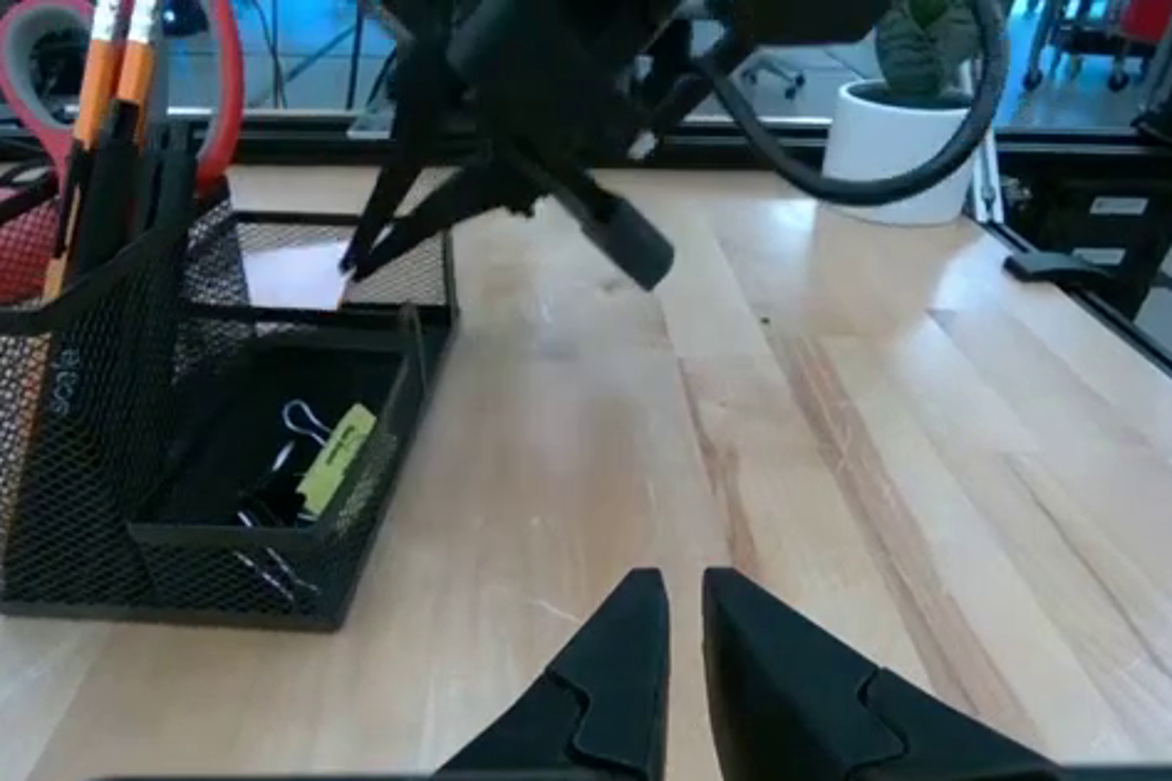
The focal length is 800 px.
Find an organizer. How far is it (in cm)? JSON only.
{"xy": [80, 410], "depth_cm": 19.5}
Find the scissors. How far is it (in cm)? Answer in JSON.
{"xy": [13, 75], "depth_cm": 24.9}
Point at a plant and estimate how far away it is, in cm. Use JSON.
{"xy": [918, 63], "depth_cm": 49.9}
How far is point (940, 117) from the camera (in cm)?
49.2
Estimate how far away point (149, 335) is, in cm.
21.7
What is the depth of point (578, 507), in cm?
28.4
